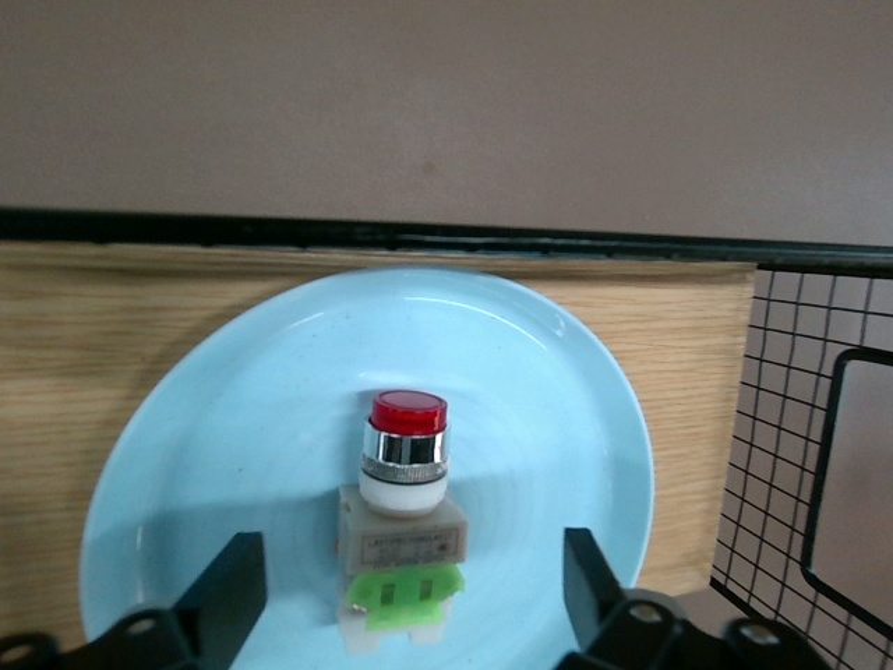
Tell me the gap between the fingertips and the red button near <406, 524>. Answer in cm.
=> 0.8 centimetres
